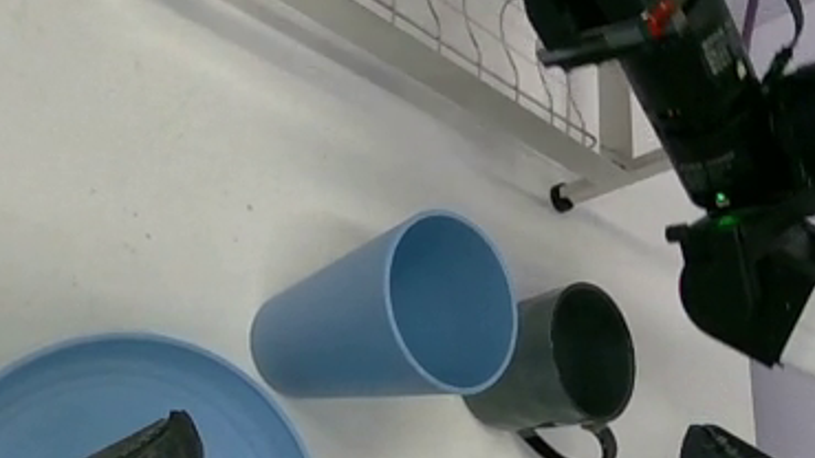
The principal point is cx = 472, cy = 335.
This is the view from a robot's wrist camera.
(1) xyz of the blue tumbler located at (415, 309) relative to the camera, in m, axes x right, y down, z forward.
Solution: -0.031, -0.015, 0.467
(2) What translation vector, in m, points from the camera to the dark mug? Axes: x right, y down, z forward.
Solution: 0.064, 0.025, 0.560
